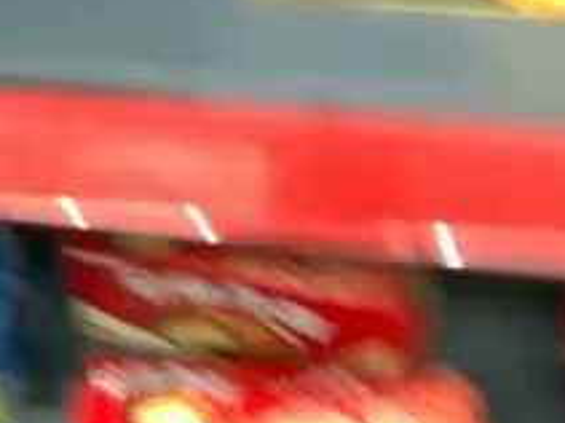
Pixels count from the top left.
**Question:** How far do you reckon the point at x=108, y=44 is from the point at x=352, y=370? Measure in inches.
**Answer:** 13.7in.

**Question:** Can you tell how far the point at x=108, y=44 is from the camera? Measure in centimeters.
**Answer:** 29.4cm.

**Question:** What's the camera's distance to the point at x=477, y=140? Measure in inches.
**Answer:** 11.3in.

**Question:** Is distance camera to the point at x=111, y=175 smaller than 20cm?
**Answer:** No.

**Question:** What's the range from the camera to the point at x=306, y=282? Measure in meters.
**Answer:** 0.599m.

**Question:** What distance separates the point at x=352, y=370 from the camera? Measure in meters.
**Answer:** 0.585m.

